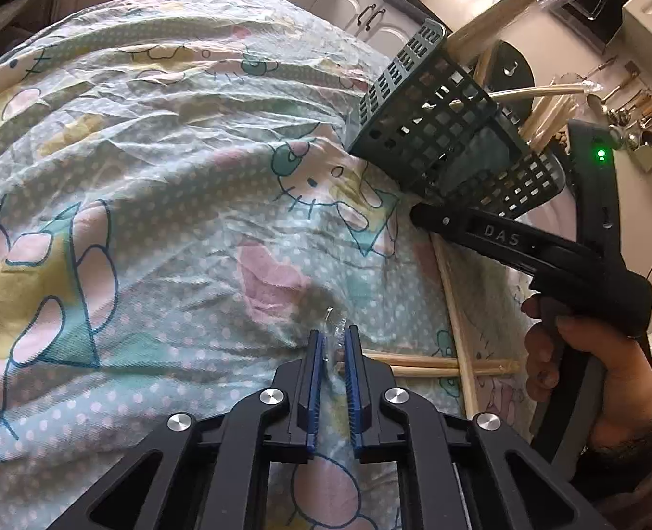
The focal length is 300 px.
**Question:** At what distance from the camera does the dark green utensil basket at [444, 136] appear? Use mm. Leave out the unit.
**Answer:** 193

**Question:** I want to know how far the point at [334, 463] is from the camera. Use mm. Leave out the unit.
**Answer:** 98

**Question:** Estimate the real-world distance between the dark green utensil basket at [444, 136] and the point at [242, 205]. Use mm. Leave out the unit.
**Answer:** 155

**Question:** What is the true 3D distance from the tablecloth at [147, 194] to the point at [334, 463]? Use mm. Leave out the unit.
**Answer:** 131

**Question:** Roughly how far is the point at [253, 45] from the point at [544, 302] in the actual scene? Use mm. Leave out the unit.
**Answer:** 328

